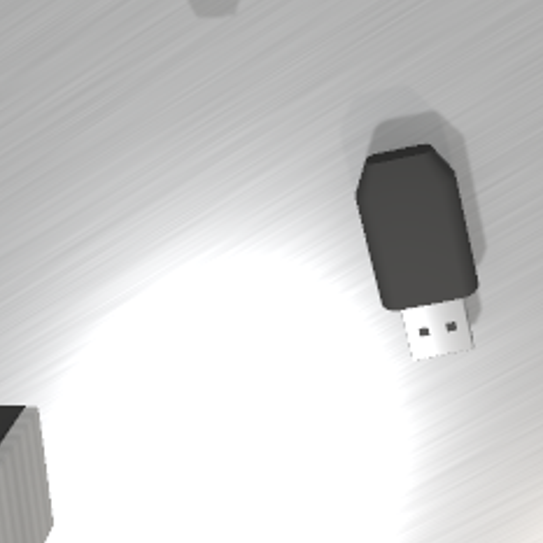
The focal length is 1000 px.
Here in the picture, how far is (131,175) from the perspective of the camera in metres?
0.192

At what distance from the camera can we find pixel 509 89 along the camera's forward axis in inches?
6.89

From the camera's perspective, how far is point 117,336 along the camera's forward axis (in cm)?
20.7

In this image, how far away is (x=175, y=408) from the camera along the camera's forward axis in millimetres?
212

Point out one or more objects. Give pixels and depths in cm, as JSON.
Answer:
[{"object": "USB stick", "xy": [420, 245], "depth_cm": 18.0}]

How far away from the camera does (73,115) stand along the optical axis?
0.618 feet

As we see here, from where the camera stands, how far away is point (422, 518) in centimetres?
21.6

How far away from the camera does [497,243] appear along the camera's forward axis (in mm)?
188
